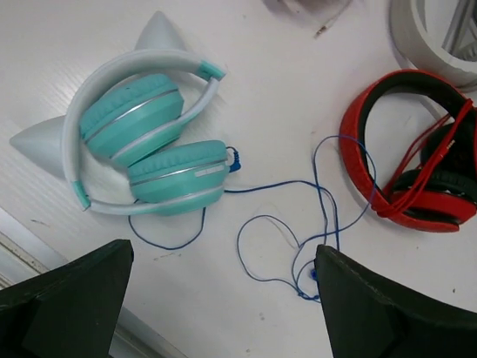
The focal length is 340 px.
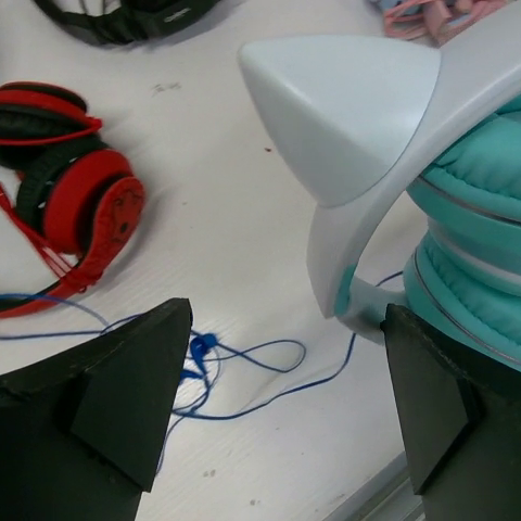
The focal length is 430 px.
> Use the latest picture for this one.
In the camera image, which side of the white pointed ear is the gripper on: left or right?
left
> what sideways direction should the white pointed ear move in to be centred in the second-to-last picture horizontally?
right
